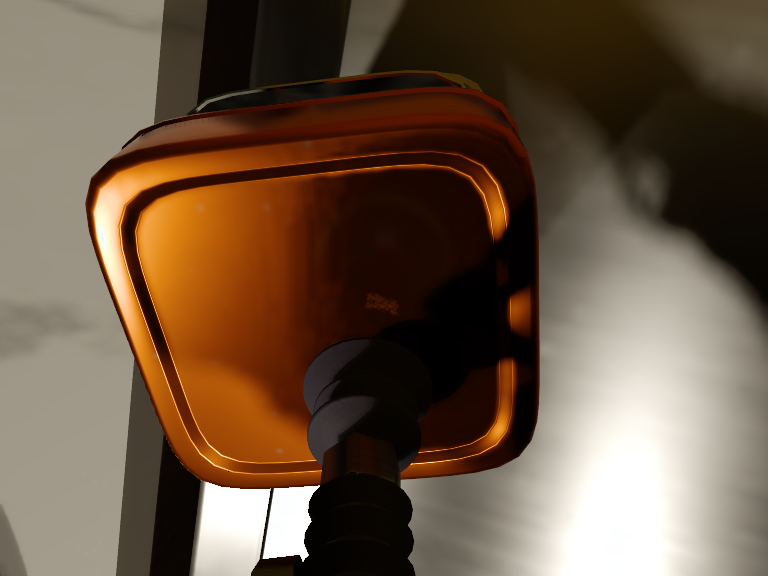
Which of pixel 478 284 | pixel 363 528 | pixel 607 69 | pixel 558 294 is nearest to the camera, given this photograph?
pixel 363 528

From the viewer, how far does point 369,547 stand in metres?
0.084

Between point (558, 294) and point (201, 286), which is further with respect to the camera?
point (558, 294)

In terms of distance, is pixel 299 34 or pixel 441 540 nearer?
pixel 299 34

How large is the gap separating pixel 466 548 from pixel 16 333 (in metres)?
0.223

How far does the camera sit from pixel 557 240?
24.7cm

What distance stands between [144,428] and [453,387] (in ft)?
0.710

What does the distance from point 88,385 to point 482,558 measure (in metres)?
0.191

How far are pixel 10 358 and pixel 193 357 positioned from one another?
214mm

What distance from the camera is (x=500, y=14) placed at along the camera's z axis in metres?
0.234

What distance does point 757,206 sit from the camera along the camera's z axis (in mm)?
228

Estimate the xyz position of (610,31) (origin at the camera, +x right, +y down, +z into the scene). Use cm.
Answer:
(8.0, -9.1, 22.7)

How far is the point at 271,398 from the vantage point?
0.411ft

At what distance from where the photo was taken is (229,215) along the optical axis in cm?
10.6

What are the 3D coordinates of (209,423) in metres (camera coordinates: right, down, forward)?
(-0.035, 0.027, 0.129)

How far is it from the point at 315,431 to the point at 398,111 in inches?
2.17

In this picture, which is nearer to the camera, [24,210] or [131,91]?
[131,91]

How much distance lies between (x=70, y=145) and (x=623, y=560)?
28.5 cm

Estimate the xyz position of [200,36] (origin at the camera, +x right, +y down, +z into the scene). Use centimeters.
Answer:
(-7.5, -10.3, 26.1)

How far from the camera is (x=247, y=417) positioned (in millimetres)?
128

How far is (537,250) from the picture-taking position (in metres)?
0.108

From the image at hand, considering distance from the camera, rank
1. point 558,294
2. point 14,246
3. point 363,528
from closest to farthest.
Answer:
point 363,528 < point 558,294 < point 14,246

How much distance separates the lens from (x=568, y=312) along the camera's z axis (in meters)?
0.252
